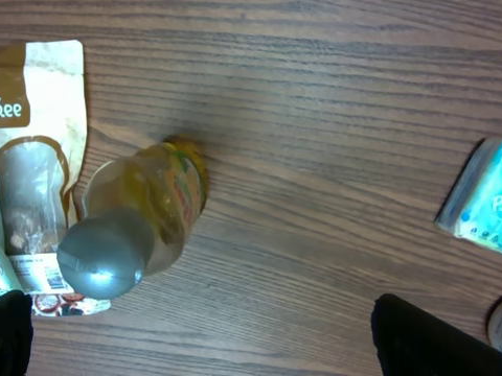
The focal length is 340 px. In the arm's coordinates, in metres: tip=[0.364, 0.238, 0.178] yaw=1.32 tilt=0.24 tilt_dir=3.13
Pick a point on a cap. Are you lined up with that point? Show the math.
Cap: at (105, 249)
Spot straight below the gripper: (224, 184)
Gap right in the image ≈ -0.037 m
Gap up in the image ≈ 0.008 m (measured in the arm's xy plane; from this camera angle, the point appears below the landing spot)
Image right, in the arm's axes = (cos(yaw), sin(yaw)) = (cos(1.32), sin(1.32)) = (0.248, 0.969)
Image up, in the arm's axes = (-sin(yaw), cos(yaw)) = (-0.969, 0.248)
Move = gap right × image right + gap up × image up = -0.037 × (0.248, 0.969) + 0.008 × (-0.969, 0.248) = (-0.017, -0.034) m
Target = tip + move = (0.364, 0.238) + (-0.017, -0.034) = (0.347, 0.204) m
Length of the move = √((-0.017)² + (-0.034)²) = 0.038 m
Lined up (within 0.02 m)? 0.038 ≥ 0.02, so no
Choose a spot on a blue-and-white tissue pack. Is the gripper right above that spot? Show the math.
Blue-and-white tissue pack: at (493, 210)
Spot straight below the gripper: (224, 184)
Gap right in the image ≈ 0.189 m
Gap up in the image ≈ -0.008 m
Image right, in the arm's axes = (cos(yaw), sin(yaw)) = (cos(1.32), sin(1.32)) = (0.248, 0.969)
Image up, in the arm's axes = (-sin(yaw), cos(yaw)) = (-0.969, 0.248)
Move = gap right × image right + gap up × image up = 0.189 × (0.248, 0.969) + (-0.008) × (-0.969, 0.248) = (0.055, 0.181) m
Target = tip + move = (0.364, 0.238) + (0.055, 0.181) = (0.419, 0.419) m
Length of the move = √(0.055² + 0.181²) = 0.189 m
Lined up (within 0.02 m)? 0.189 ≥ 0.02, so no
